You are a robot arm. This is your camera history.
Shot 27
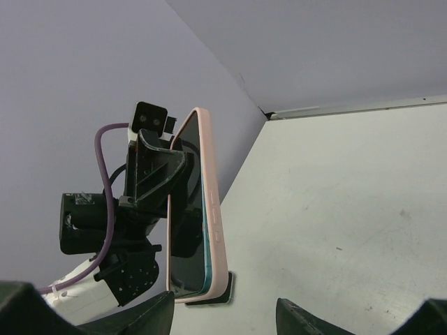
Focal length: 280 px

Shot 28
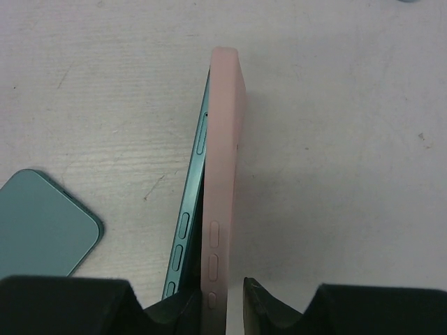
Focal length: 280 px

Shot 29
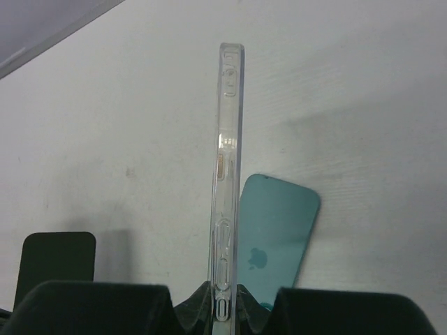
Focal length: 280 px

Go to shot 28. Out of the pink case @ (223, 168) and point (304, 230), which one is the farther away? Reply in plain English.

Point (304, 230) sits farther back.

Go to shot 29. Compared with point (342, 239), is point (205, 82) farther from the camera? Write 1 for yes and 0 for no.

1

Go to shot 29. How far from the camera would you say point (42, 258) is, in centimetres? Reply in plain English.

28 cm, roughly.

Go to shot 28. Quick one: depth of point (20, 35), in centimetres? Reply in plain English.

Point (20, 35) sits about 18 cm away.

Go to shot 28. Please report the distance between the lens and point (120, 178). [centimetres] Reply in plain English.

It's about 18 cm away.

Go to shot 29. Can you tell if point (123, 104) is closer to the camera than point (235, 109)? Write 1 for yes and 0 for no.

0

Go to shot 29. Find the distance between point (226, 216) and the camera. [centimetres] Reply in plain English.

Roughly 10 cm.

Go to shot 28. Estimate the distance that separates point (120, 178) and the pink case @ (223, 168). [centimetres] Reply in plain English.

Roughly 10 cm in a straight line.

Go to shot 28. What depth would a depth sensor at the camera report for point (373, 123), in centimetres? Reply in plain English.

I'd say 19 cm.

